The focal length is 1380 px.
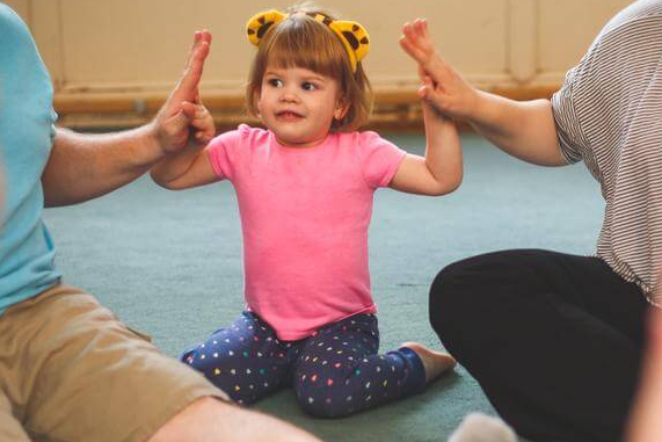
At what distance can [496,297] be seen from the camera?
194 centimetres

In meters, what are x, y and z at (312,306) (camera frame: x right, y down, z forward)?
(-0.03, 0.14, 2.23)

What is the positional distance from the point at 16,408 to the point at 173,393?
197 mm

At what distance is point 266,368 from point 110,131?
268 cm

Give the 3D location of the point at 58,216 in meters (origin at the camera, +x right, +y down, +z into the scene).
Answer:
(-0.70, -0.01, 3.64)

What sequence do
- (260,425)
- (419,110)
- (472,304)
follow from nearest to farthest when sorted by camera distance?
(260,425) < (472,304) < (419,110)

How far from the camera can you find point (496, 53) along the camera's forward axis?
477cm

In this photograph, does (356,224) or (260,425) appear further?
(356,224)

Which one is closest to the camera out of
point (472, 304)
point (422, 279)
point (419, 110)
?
point (472, 304)

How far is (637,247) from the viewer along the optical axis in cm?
203

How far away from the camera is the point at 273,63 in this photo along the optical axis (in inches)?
89.0

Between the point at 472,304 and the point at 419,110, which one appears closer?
the point at 472,304

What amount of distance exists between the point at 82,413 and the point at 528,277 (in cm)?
65

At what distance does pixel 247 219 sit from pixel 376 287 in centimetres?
61

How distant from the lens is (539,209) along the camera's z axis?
3.53 metres

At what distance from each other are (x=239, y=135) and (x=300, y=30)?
20cm

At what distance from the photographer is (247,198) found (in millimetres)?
2257

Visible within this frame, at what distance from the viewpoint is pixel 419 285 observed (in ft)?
9.25

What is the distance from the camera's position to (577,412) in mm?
1879

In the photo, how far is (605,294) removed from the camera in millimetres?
2019

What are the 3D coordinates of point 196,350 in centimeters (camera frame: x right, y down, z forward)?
(-21, 20, 219)

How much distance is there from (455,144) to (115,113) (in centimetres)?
276
